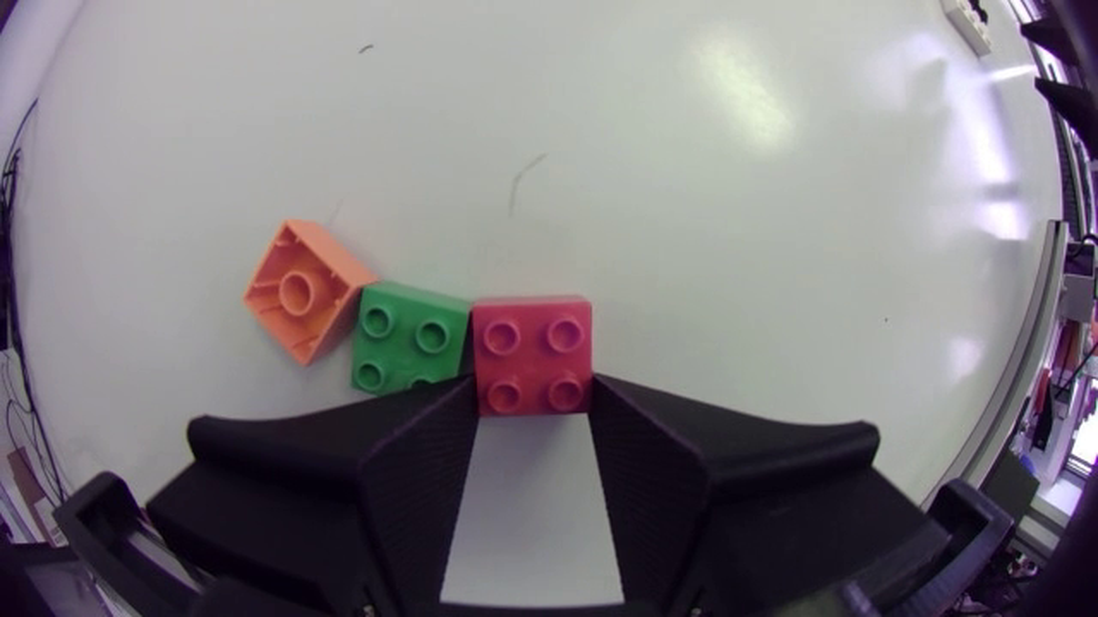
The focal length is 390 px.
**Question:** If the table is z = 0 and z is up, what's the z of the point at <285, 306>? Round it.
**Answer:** around 2 cm

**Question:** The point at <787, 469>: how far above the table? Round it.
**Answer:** around 9 cm

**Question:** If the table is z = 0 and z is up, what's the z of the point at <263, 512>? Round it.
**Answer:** around 9 cm

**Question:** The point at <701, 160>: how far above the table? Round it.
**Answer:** around 0 cm

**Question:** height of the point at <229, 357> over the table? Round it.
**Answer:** around 0 cm

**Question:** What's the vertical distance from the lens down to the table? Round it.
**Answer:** around 12 cm

